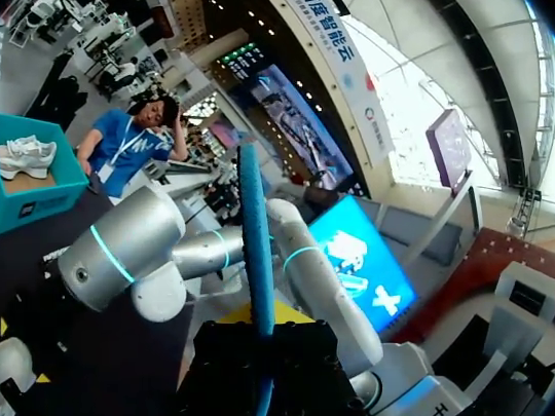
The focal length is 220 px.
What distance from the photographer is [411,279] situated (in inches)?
88.92

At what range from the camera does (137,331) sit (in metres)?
0.478

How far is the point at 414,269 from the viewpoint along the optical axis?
7.661 feet

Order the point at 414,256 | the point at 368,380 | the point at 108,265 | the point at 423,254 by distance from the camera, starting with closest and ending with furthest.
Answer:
the point at 108,265, the point at 368,380, the point at 414,256, the point at 423,254

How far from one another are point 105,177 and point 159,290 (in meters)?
1.162

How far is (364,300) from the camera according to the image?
4.600 ft

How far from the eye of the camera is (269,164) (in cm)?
718.8

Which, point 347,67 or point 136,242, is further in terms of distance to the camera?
point 347,67

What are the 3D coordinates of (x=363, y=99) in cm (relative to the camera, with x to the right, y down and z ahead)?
(276.2, -349.5, 596.1)

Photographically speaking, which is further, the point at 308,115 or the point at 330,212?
the point at 308,115

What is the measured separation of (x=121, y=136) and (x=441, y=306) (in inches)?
122.18

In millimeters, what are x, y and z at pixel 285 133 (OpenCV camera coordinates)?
(264, -2452, 6820)

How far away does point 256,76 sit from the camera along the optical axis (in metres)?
6.367

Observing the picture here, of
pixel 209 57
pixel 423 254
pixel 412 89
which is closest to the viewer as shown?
pixel 423 254

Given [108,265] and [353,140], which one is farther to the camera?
[353,140]

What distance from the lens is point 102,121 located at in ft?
2.851

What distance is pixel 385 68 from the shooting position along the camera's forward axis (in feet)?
16.843

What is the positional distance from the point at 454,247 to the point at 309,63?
624.5 centimetres

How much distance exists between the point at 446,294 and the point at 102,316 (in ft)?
8.957

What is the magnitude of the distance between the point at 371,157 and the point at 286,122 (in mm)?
2989

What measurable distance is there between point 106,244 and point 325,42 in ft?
24.569

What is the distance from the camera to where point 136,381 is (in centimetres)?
32.8

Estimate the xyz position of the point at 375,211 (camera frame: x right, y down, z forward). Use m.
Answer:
(1.819, 0.045, 3.748)
